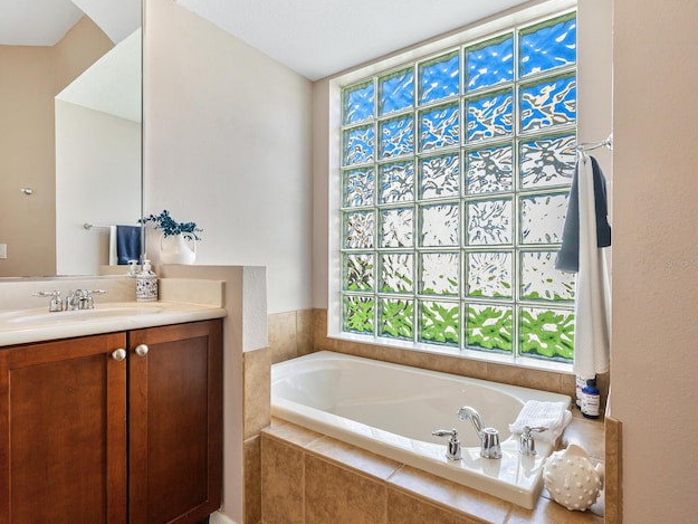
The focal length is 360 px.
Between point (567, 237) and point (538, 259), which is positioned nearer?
point (567, 237)

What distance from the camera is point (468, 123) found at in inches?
83.3

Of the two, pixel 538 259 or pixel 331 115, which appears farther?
pixel 331 115

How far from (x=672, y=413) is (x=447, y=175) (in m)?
1.70

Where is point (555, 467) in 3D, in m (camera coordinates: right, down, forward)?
(0.60, 0.59, 1.04)

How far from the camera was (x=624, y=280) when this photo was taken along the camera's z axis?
2.45ft

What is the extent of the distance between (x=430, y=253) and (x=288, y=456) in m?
1.40

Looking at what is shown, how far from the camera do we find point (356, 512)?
1.16 m

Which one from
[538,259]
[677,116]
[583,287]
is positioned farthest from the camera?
[538,259]

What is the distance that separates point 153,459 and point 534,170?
2.13 metres

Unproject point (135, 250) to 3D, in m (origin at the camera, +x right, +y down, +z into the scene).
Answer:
(-1.05, -0.05, 1.79)

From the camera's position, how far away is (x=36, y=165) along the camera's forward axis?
1.50m

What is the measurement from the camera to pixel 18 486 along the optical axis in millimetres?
982

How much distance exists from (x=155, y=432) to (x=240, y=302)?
1.74 feet

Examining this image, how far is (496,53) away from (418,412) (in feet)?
6.78

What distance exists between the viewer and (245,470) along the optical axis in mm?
1411

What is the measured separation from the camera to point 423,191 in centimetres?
228

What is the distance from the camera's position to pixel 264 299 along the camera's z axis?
1509mm

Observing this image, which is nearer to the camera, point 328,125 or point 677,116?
point 677,116

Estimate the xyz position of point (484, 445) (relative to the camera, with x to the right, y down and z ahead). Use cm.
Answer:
(45, 60, 119)

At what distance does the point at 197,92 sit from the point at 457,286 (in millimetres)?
1835

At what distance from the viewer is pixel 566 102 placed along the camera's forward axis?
71.8 inches

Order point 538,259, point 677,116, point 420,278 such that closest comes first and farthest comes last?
1. point 677,116
2. point 538,259
3. point 420,278
